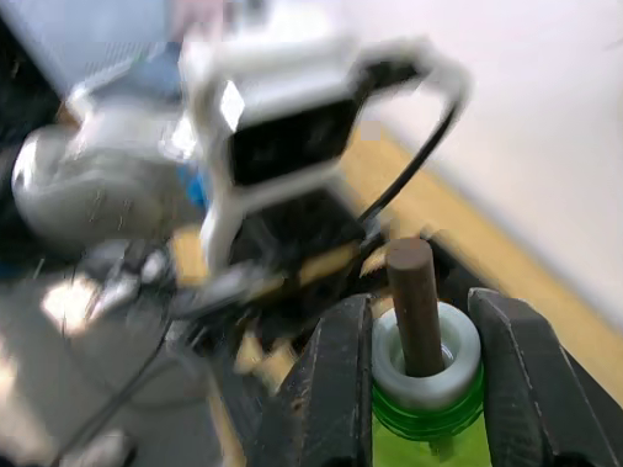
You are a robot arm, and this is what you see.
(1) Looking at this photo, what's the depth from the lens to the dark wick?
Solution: Approximately 0.081 m.
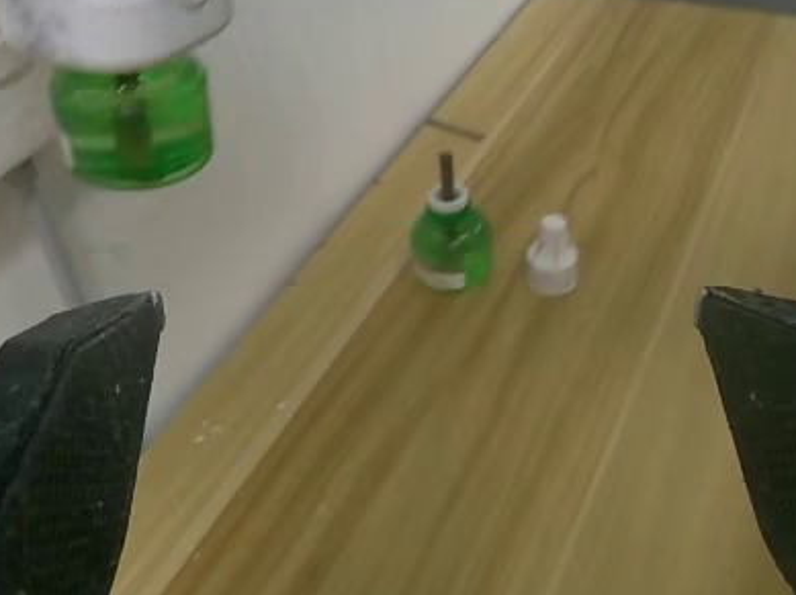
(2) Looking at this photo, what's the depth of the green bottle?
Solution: Approximately 0.208 m.
